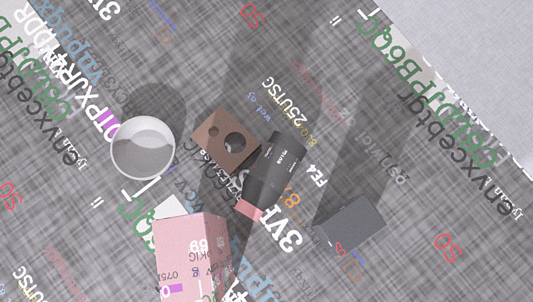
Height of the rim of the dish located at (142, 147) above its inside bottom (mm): 20
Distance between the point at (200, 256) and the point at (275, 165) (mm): 168
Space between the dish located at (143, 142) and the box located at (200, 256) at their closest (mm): 62
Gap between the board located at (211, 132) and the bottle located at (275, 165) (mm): 7
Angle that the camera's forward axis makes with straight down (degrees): 10
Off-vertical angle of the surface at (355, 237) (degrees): 90
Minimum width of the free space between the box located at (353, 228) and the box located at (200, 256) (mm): 94
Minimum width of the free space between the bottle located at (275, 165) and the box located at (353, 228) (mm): 46
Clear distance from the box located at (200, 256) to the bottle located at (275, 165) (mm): 15
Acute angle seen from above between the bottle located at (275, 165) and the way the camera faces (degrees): 34
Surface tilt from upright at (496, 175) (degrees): 90
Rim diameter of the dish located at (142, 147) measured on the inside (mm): 69
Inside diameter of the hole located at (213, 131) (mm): 13
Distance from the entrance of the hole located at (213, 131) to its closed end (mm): 5
